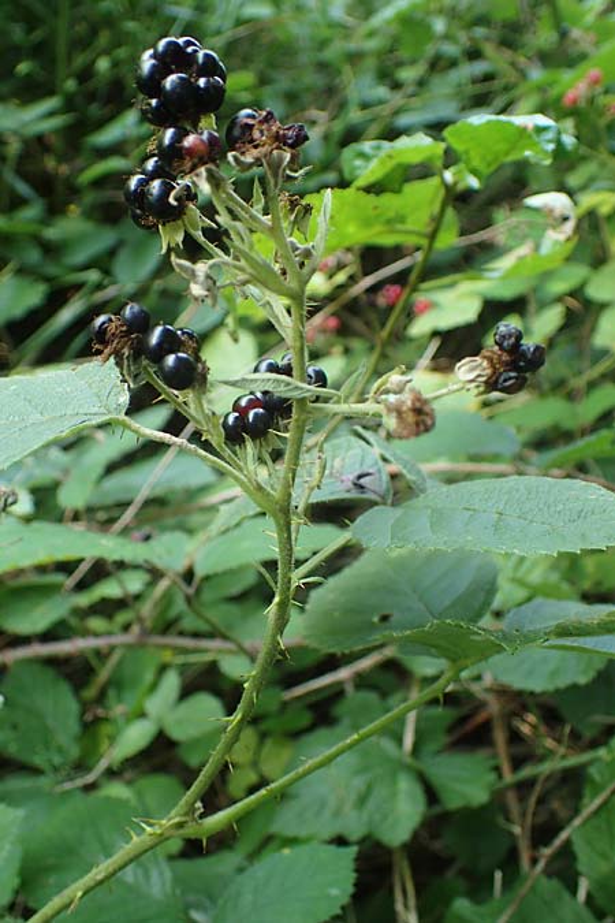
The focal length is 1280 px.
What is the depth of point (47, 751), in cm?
36.5
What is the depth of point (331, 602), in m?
0.271
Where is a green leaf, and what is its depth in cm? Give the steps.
Pixel: (397, 596)
Endpoints: (304, 620), (496, 572)
Apparent size = sqrt((496 - 304)^2 + (620 - 572)^2) = 198 px
Real size ≈ 4.2 cm
Distance = focal length * real size / apparent size = 1280 * 4.2 / 198 = 27.2 cm
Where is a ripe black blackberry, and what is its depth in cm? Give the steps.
Pixel: (181, 81)
Endpoints: (141, 110), (216, 55)
Apparent size = sqrt((216 - 141)^2 + (110 - 55)^2) = 93 px
Real size ≈ 1.5 cm
Distance = focal length * real size / apparent size = 1280 * 1.5 / 93 = 20.6 cm
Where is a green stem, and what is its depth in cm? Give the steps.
Pixel: (284, 559)
Endpoints: (181, 817), (274, 188)
Apparent size = sqrt((274 - 181)^2 + (817 - 188)^2) = 636 px
Real size ≈ 10.2 cm
Distance = focal length * real size / apparent size = 1280 * 10.2 / 636 = 20.5 cm
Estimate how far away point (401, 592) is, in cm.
26.8
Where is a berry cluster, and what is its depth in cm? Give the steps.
Pixel: (178, 144)
Endpoints: (153, 229), (190, 38)
Apparent size = sqrt((190 - 153)^2 + (229 - 38)^2) = 195 px
Real size ≈ 3.0 cm
Distance = focal length * real size / apparent size = 1280 * 3.0 / 195 = 19.7 cm
